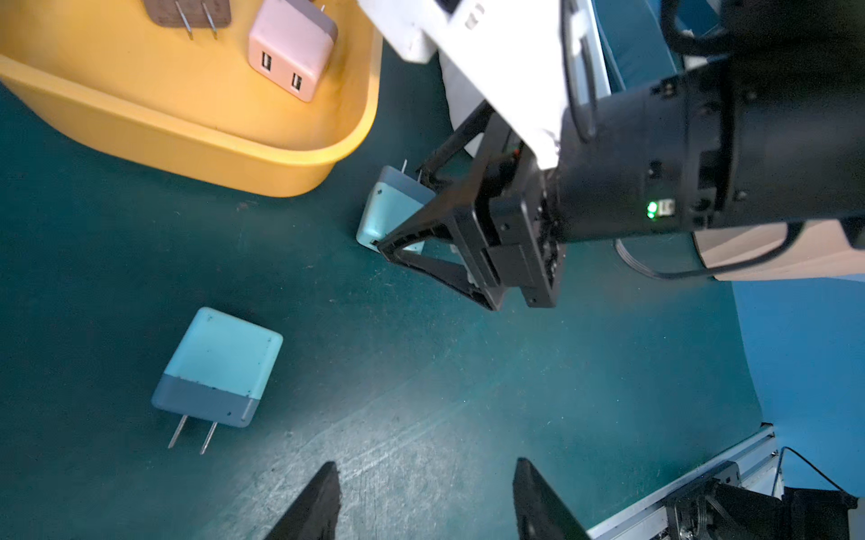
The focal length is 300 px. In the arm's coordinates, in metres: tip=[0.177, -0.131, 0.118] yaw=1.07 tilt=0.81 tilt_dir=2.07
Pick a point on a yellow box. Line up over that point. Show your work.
Yellow box: pixel (163, 100)
Going straight down, the gripper lands at: (341, 405)
Gap right in the image ≈ -0.103 m
Gap up in the image ≈ 0.155 m
Image right, in the arm's axes = (cos(yaw), sin(yaw)) = (cos(1.07), sin(1.07)) = (0.480, 0.877)
Image up, in the arm's axes = (-sin(yaw), cos(yaw)) = (-0.877, 0.480)
Move = gap right · image right + gap up · image up = -0.103 · (0.480, 0.877) + 0.155 · (-0.877, 0.480) = (-0.185, -0.016) m
New position = tip + move = (0.177, -0.131) + (-0.185, -0.016) = (-0.008, -0.147) m
Distance to move = √((-0.185)² + (-0.016)²) = 0.186 m
Lined up already (within 0.02 m)? 0.186 ≥ 0.02, so no
